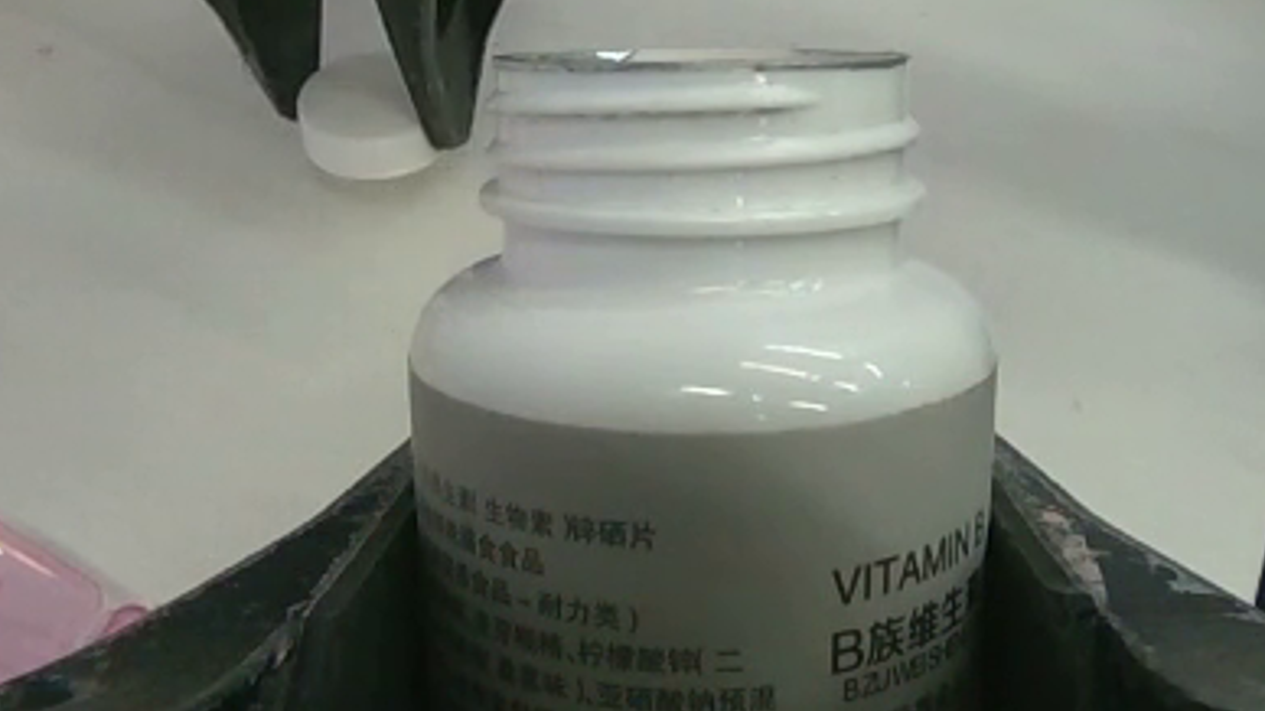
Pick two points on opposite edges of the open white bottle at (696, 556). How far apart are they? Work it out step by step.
Real span: about 4.4 cm
Endpoints: (422, 556), (982, 556)
Span in pixels = 982 - 422 = 560 px
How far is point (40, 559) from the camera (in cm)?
24.2
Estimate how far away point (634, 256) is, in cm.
9.0
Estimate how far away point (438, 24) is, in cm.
30.0
